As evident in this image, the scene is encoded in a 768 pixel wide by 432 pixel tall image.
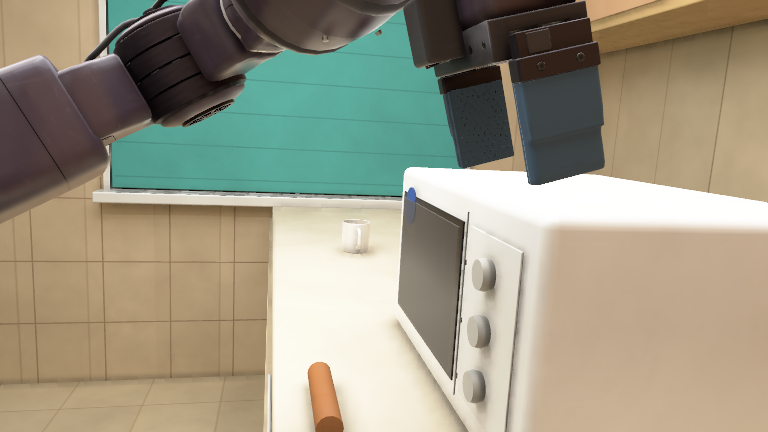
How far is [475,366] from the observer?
2.220 ft

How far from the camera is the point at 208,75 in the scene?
1.578 ft

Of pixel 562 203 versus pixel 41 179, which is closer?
pixel 41 179

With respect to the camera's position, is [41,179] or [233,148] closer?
[41,179]

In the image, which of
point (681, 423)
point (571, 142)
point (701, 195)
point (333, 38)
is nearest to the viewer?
point (571, 142)

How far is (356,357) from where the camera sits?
3.078 ft

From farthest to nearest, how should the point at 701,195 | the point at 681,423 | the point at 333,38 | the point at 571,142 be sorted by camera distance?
1. the point at 701,195
2. the point at 681,423
3. the point at 333,38
4. the point at 571,142

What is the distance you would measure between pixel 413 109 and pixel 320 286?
1.556 metres

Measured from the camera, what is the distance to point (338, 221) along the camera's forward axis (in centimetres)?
226.9

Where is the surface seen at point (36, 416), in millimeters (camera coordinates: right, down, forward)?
(-1484, 856, 2317)

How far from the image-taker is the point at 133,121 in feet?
1.598

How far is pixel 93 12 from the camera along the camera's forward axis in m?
2.385

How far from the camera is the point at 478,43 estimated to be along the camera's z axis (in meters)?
0.271

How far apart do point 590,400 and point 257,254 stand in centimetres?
230.6

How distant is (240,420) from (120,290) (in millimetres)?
864

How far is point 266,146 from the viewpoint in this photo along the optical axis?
2.584m

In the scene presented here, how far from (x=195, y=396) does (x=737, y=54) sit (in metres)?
2.638

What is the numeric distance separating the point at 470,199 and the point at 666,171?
6.055ft

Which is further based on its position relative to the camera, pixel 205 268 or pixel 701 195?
pixel 205 268

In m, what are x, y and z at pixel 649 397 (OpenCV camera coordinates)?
(0.280, 0.192, 0.573)

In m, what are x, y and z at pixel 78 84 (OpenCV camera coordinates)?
(-0.260, -0.112, 0.461)

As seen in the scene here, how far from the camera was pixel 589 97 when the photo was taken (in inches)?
10.15

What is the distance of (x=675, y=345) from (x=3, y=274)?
281.4cm
